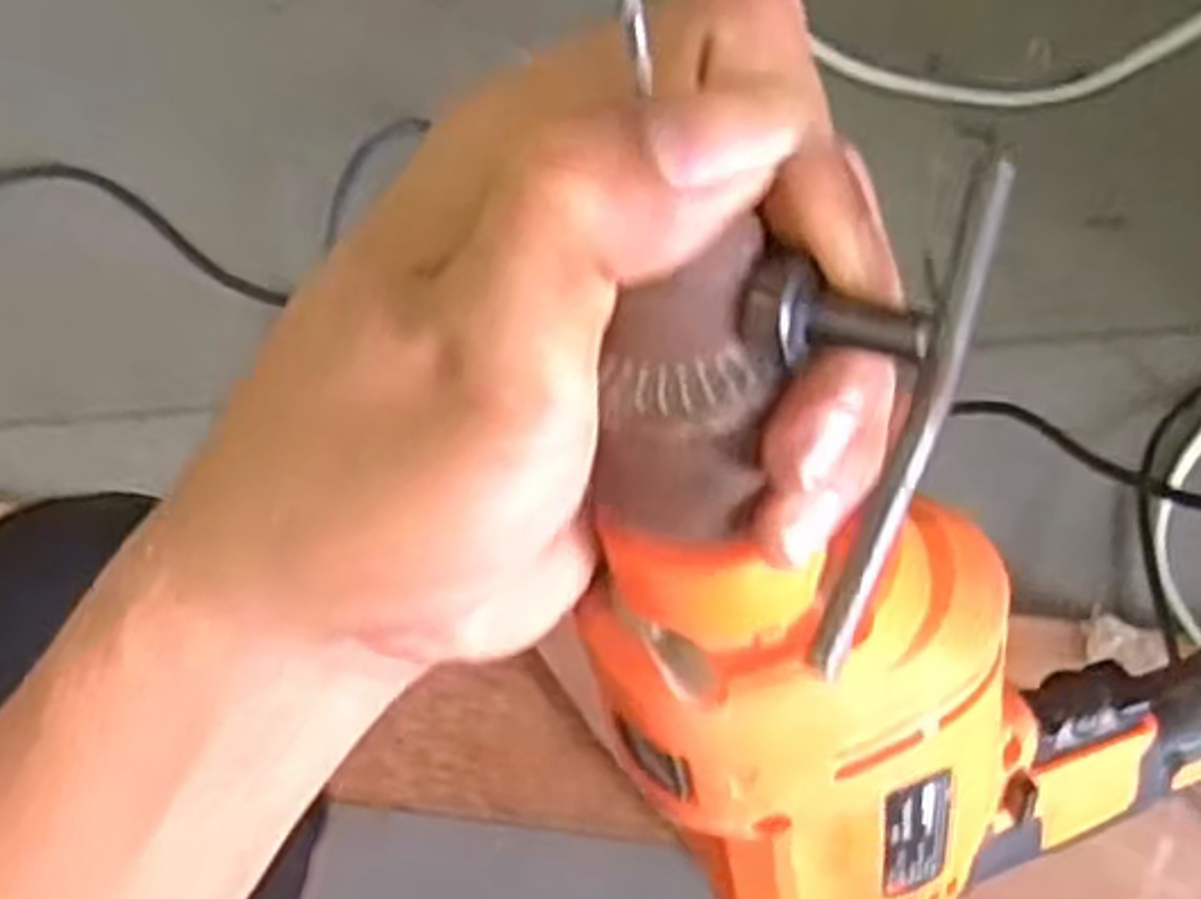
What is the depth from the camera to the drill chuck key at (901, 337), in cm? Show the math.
Edge pixels: (988, 153), (837, 674)
True size across the view ≈ 8.3 cm
Apparent size = √((988 - 837)² + (674 - 153)²) = 542 px
Focal length ≈ 1410 px
Depth = focal length · true size / apparent size = 1410 · 8.3 / 542 = 21.6 cm
